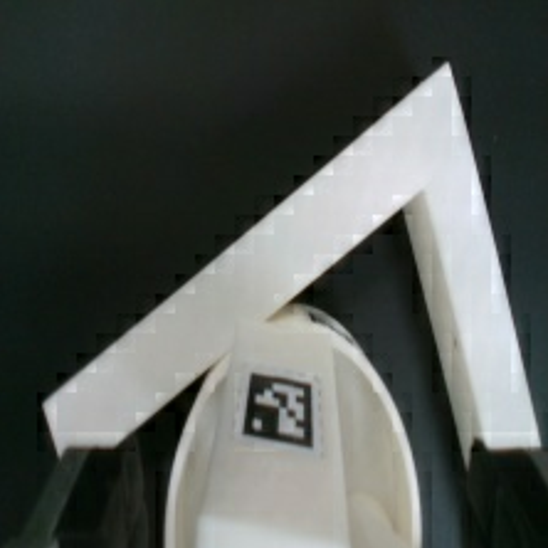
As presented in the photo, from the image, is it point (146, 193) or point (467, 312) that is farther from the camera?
point (146, 193)

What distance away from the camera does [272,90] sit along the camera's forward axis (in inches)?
6.78

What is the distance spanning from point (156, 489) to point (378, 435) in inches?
4.01

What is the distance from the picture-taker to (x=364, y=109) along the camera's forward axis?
0.173 m

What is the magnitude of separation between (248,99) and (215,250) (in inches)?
1.59

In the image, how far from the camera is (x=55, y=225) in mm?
175

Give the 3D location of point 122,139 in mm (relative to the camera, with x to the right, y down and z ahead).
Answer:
(-67, -33, 173)

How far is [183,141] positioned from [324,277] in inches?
2.82

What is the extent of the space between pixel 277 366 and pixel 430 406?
9.0 cm

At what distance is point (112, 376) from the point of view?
5.80 inches

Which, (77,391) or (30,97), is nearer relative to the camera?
(77,391)

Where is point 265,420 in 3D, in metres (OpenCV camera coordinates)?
(-0.003, 0.024, 0.113)

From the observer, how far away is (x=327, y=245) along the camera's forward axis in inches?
5.78

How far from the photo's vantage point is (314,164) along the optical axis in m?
0.174

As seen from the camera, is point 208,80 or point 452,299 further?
point 208,80

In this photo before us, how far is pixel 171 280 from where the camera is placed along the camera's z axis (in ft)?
0.580

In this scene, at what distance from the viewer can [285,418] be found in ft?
0.376

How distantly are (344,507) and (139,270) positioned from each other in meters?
0.116

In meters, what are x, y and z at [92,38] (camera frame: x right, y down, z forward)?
(-0.079, -0.058, 0.171)

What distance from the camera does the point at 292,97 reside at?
0.172m

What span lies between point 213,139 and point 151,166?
0.092 ft
